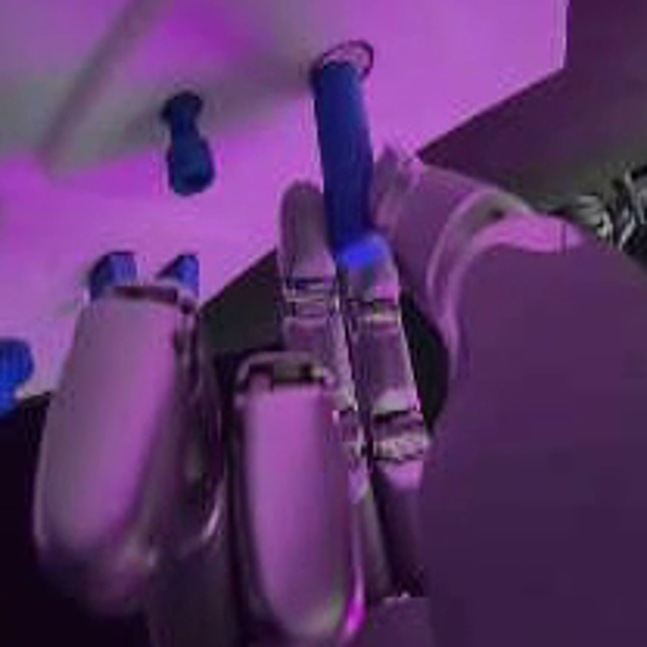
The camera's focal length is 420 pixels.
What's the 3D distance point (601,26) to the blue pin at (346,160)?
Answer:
14.7 cm
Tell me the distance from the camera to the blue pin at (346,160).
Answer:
12.6 cm
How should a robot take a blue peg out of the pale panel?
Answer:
Grip it gently but firmly and draw it straight out along its length, without tilting it.
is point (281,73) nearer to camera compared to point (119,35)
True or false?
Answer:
false
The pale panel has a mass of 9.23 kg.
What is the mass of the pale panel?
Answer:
9.23 kg
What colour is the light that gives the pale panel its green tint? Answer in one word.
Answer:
Purple
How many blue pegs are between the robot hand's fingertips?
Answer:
There is one blue peg between the fingertips.
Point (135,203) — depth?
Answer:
15.3 cm
